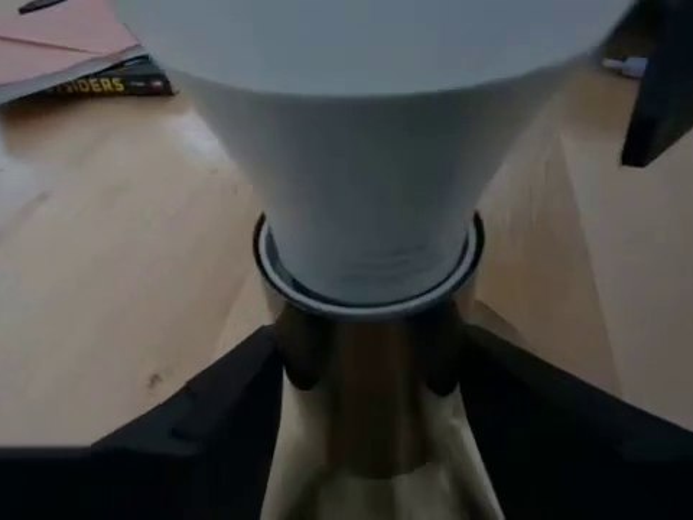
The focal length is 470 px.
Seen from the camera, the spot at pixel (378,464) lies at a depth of 11.3 cm.
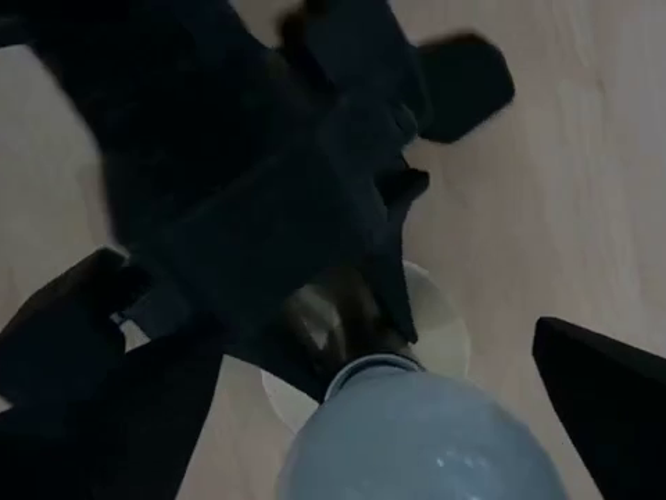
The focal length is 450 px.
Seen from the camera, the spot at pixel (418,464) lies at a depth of 8.2 cm.
